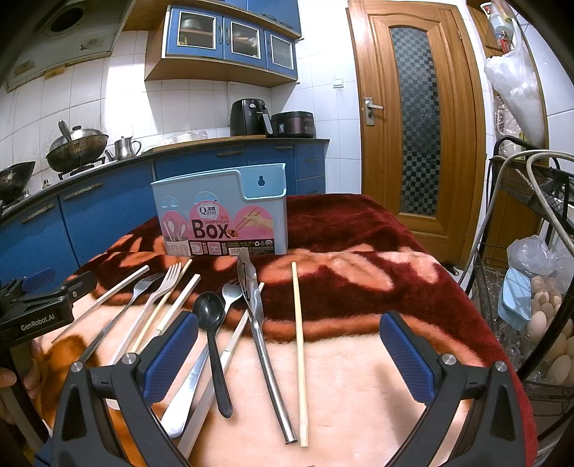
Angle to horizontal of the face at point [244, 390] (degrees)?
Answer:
0°
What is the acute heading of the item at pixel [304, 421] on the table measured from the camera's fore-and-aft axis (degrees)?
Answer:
2°
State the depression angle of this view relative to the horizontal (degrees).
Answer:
22°
